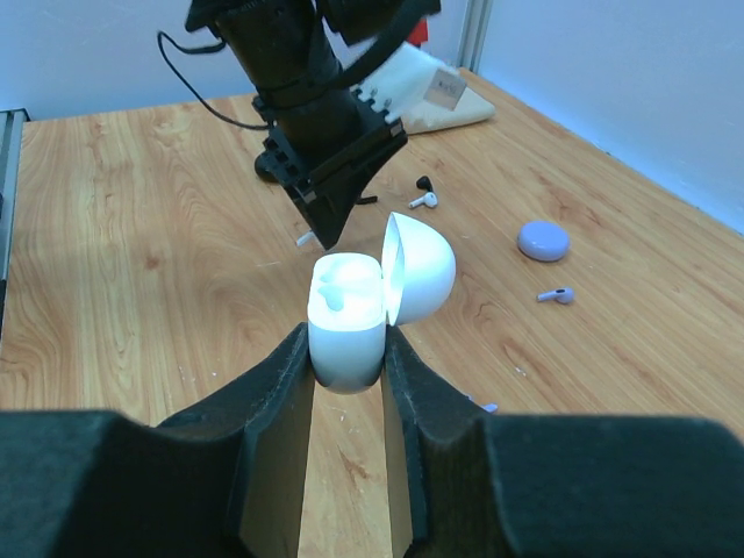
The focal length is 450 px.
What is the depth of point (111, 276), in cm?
39.5
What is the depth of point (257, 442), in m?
0.066
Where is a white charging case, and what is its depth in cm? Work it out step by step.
Location: (360, 295)
Endpoints: (312, 361), (428, 226)
Size in pixels = √((428 − 312)² + (361 − 226)²) = 178 px
True size ≈ 4.8 cm
Depth = focal length × true size ÷ size in pixels = 450 × 4.8 ÷ 178 = 12.1 cm
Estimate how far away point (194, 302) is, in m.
0.380
